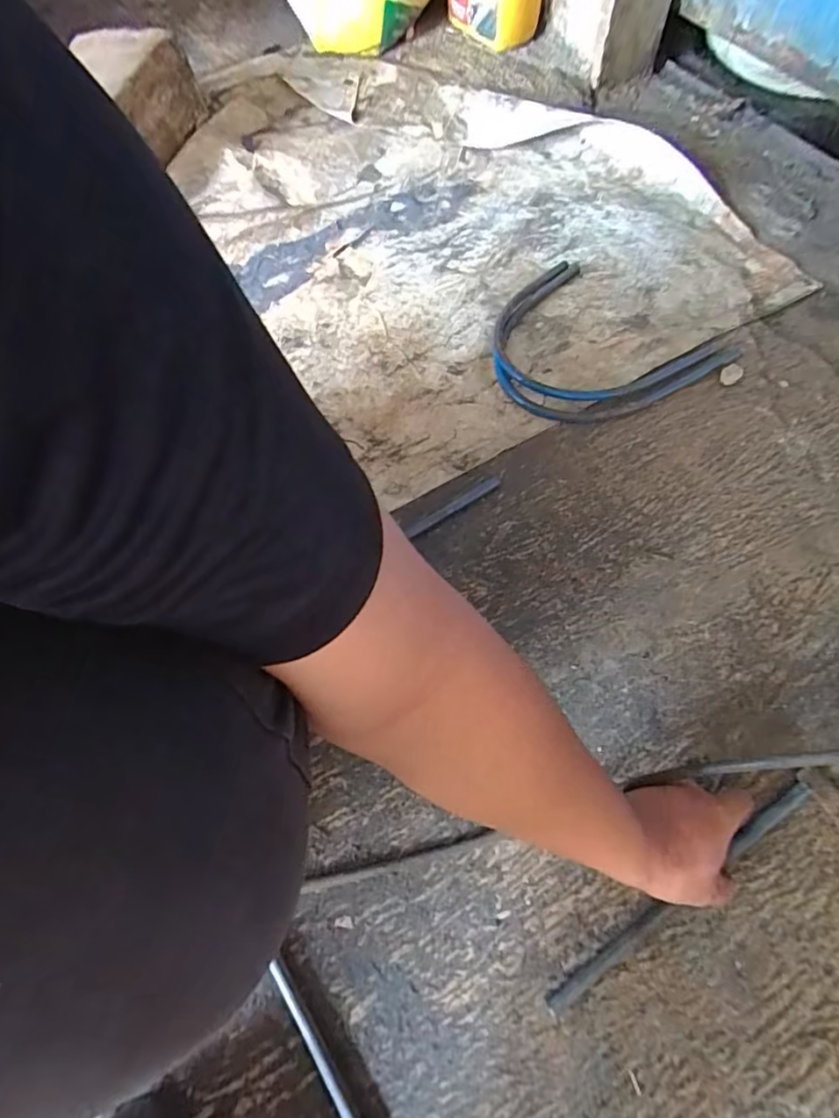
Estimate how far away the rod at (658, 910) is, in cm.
44.9
